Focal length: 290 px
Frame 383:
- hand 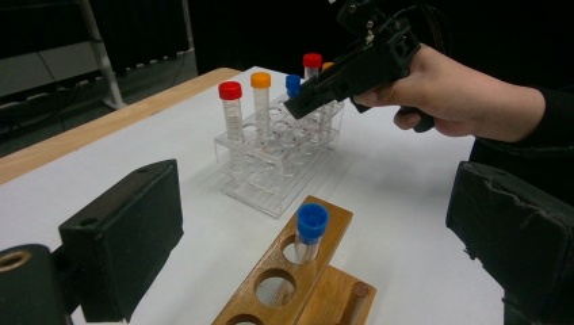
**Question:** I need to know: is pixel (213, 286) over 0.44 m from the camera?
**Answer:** No.

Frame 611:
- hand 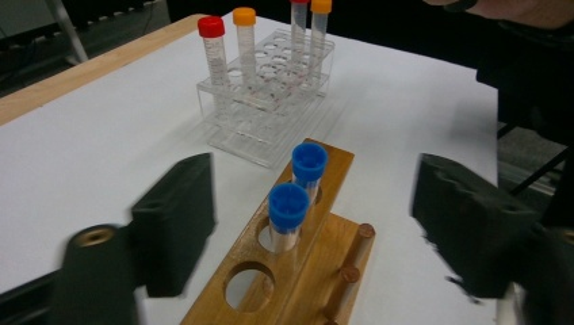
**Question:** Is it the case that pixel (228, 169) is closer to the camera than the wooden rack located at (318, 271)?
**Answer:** No.

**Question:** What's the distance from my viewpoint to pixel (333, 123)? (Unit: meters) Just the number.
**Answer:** 0.353

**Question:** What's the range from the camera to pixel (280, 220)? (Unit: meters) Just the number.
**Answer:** 0.116

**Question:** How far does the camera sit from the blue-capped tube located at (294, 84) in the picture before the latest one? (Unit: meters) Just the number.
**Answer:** 0.310

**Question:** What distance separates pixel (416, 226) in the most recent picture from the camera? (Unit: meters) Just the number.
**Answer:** 0.255

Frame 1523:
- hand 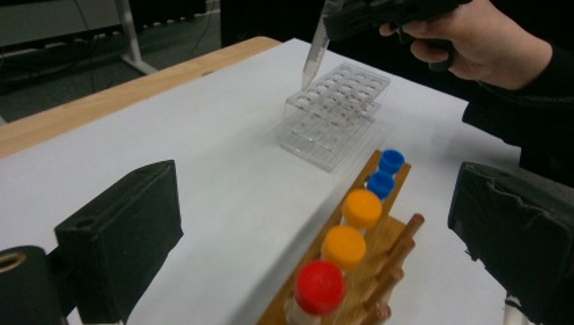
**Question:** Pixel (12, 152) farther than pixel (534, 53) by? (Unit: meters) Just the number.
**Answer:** 0.066

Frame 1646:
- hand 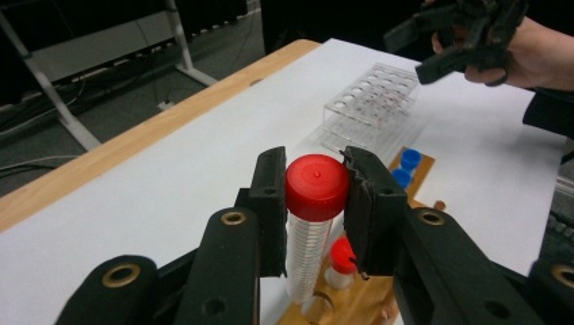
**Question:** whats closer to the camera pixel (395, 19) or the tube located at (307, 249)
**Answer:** tube located at (307, 249)

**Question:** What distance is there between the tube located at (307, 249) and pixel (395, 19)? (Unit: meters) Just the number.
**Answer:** 1.205

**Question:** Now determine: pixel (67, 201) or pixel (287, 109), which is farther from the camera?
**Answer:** pixel (287, 109)

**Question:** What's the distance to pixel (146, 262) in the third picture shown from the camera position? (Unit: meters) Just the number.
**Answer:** 0.074

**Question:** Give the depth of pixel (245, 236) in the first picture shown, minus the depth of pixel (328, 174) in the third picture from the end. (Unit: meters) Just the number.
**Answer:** 0.112

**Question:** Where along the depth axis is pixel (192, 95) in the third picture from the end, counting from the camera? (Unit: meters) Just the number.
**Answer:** 0.384

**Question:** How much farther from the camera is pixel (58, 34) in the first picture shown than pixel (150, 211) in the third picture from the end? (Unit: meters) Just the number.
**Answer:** 1.697

